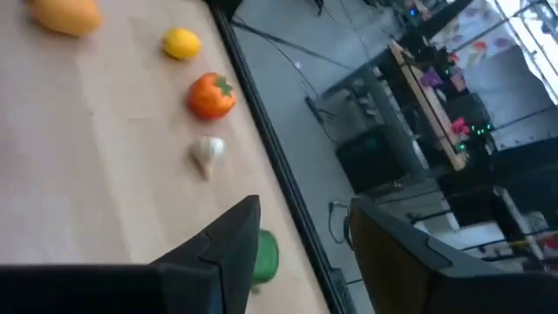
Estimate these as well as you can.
What forward distance along the gripper's pointing direction separates the fingertips from the red-orange tomato @ (212,97)? I need it in mm. Return JSON.
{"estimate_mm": 369}
left or right of the gripper, the red-orange tomato @ (212,97)? Return JSON.
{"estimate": "left"}
